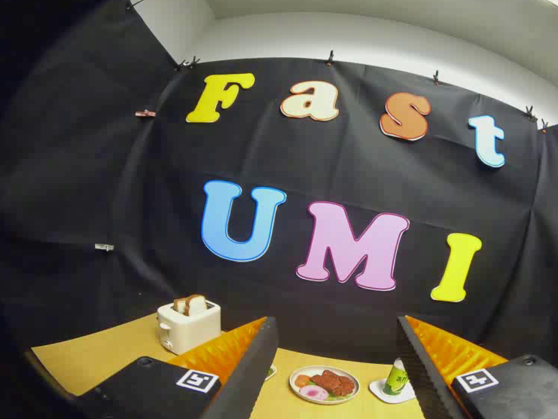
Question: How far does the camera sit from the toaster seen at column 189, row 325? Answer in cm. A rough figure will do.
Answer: 64

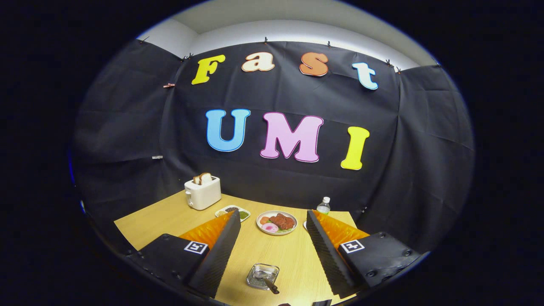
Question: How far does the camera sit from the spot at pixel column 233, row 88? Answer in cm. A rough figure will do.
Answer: 81

